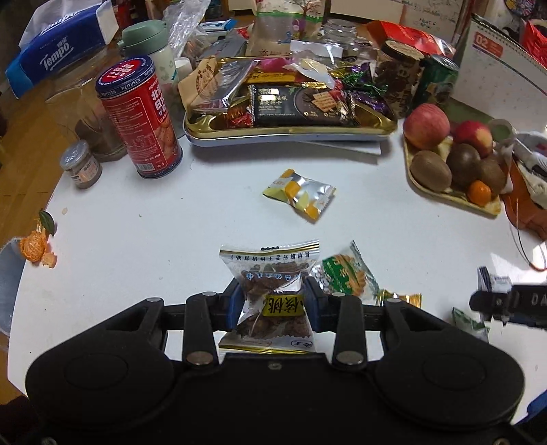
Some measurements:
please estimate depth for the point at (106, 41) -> 20.2 cm
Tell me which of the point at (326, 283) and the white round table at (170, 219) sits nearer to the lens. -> the point at (326, 283)
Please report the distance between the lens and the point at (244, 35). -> 53.9 cm
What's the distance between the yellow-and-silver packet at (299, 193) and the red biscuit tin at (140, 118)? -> 20.4 cm
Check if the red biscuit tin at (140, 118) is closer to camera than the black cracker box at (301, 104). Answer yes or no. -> yes
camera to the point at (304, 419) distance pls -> 4.2 cm
